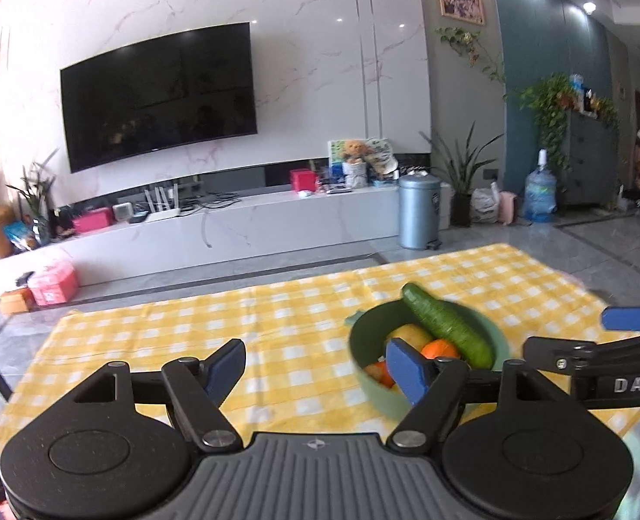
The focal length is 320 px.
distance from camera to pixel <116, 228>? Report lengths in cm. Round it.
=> 160cm.
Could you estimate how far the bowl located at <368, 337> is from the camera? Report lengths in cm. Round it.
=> 40cm.
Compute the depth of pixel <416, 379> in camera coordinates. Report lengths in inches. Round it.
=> 4in.
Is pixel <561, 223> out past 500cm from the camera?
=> No.
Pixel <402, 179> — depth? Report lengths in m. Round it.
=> 1.75m.
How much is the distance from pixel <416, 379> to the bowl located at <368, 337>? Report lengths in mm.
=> 309mm.
